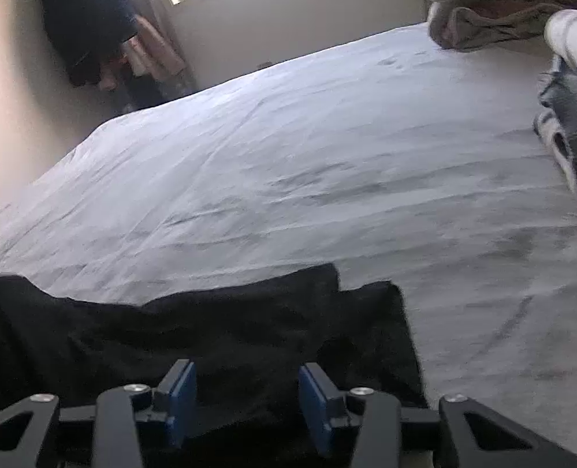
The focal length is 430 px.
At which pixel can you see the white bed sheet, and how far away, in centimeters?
(301, 161), 53.4 centimeters

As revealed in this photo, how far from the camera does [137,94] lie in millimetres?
2428

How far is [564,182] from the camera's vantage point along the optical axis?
297mm

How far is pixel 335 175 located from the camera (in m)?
0.46

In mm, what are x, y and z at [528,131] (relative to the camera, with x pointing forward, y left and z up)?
(385, -248, 108)

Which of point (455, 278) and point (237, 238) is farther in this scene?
point (237, 238)

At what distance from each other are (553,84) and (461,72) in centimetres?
40.6

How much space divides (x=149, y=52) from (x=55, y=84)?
0.59 metres

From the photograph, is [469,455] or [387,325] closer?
[469,455]

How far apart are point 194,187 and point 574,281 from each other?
494 millimetres

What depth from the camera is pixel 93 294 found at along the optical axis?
1.420 feet

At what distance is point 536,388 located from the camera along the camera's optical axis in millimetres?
173

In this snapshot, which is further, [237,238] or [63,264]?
[63,264]

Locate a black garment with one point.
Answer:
(185, 334)

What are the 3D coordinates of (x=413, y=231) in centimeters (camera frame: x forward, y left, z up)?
(32.1, -9.6, 0.3)

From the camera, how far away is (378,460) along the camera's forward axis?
64 mm

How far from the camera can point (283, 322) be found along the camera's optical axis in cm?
26.7

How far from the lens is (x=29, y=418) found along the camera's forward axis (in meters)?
0.07

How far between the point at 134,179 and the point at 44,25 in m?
2.05
